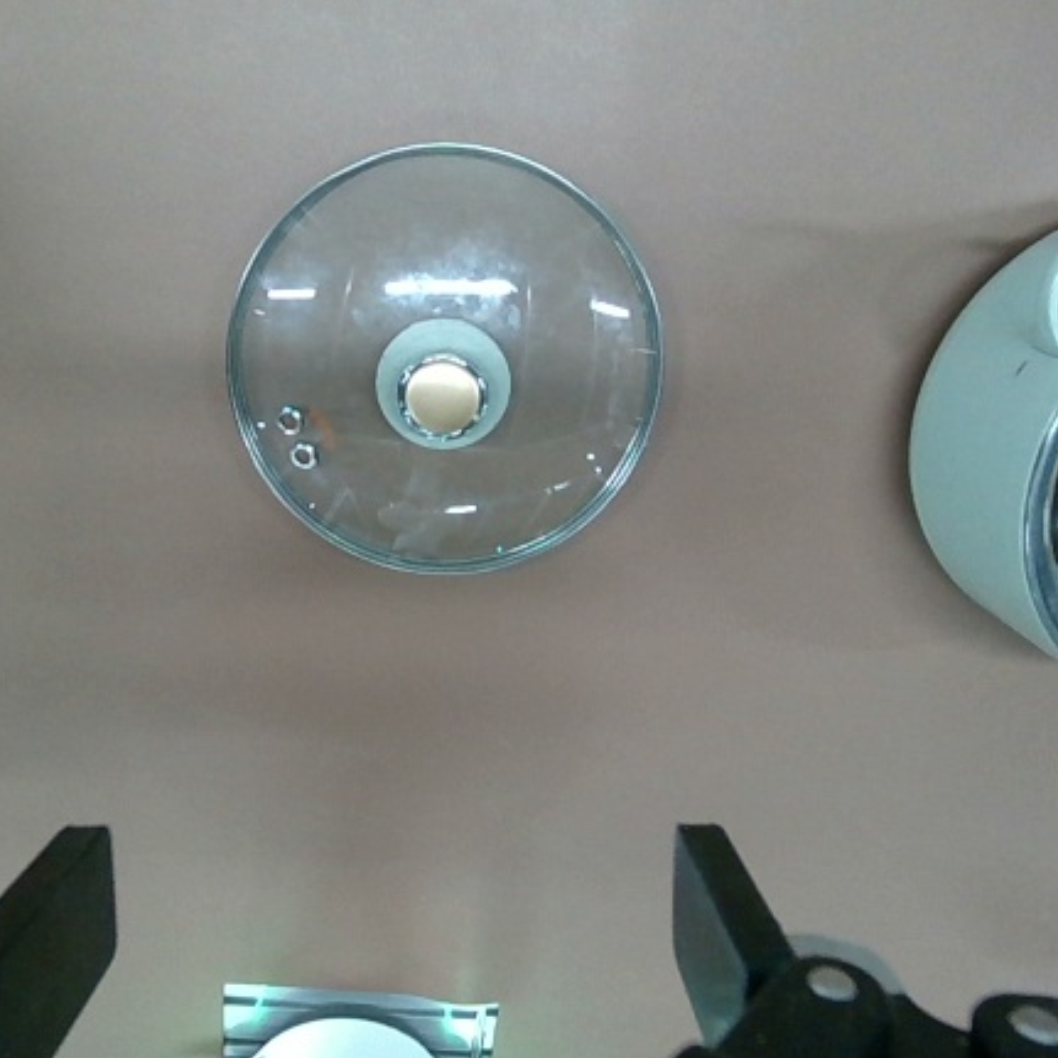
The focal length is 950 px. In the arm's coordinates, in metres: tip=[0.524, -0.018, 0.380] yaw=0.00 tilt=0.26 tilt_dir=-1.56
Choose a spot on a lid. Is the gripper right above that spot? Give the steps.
Lid: pixel (445, 342)
Spot straight below the gripper: (432, 387)
Offset right in the picture ≈ 0.007 m
Offset up in the picture ≈ 0.018 m
Picture right, in the arm's axes = (cos(yaw), sin(yaw)) = (cos(0.00), sin(0.00)) = (1.000, 0.000)
Picture up, in the arm's axes = (-sin(yaw), cos(yaw)) = (0.000, 1.000)
Move = offset right × picture right + offset up × picture up = 0.007 × (1.000, 0.000) + 0.018 × (0.000, 1.000) = (0.007, 0.018) m
Goal = tip + move = (0.524, -0.018) + (0.007, 0.018) = (0.531, 0.000) m
Distance to move = √(0.007² + 0.018²) = 0.019 m
Lined up (within 0.02 m)? 0.019 < 0.02, so yes
